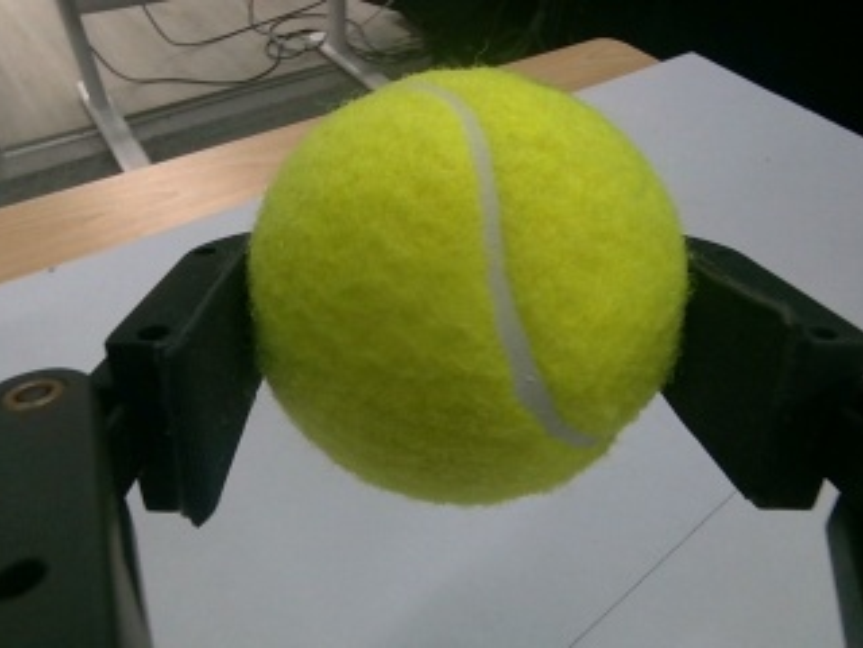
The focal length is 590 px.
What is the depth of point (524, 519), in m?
0.243
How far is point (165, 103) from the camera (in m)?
1.735
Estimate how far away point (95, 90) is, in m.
1.580
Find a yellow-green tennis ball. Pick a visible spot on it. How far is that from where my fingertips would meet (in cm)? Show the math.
Where the fingertips would meet: at (443, 298), depth ≈ 10.8 cm
Yellow-green tennis ball: at (467, 265), depth ≈ 5.8 cm
Forward = object depth − fingertip depth = 5.8 − 10.8 = -5.0 cm
Right of the fingertips ≈ 0.0 cm
Down from the fingertips ≈ -0.1 cm
Total distance = √(forward² + right² + down²) = √((-5.0)² + 0.0² + (-0.1)²) = 5.0 cm
